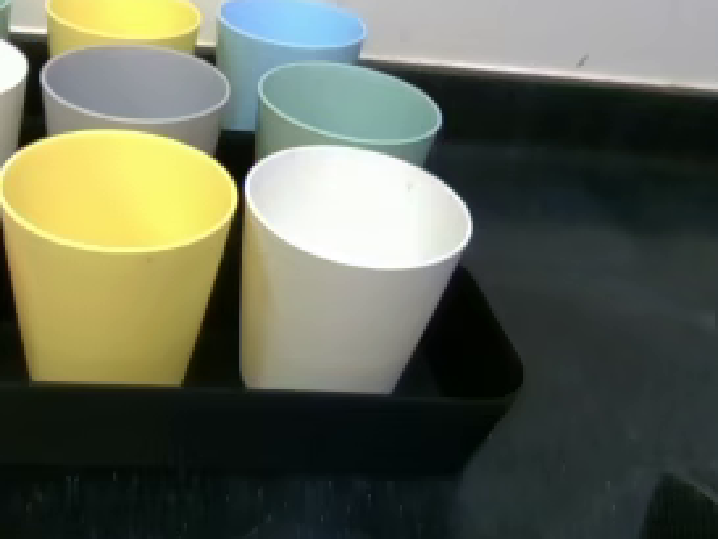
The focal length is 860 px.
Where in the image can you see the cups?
[117, 240]

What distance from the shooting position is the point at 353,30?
0.42 meters

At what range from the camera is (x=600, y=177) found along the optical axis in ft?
1.76

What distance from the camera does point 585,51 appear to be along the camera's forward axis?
53.0 centimetres

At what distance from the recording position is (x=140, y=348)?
0.840 ft

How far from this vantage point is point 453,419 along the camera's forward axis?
11.40 inches

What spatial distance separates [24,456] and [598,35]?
1.340 ft

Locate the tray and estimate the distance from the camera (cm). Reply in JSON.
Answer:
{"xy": [106, 419], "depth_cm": 26.1}

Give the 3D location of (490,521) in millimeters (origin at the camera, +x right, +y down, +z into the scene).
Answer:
(42, 84, 301)

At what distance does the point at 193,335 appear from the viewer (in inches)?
10.82

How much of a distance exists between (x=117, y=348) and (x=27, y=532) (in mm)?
64

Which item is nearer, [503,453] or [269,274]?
[269,274]

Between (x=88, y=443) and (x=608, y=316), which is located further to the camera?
(x=608, y=316)

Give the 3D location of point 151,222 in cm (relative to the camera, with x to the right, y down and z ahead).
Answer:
(-7.2, -1.6, 28.8)

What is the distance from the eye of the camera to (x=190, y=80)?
35.7 centimetres

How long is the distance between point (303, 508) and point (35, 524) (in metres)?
0.09

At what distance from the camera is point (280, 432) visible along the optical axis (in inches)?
10.99

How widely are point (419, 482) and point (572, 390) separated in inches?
3.65
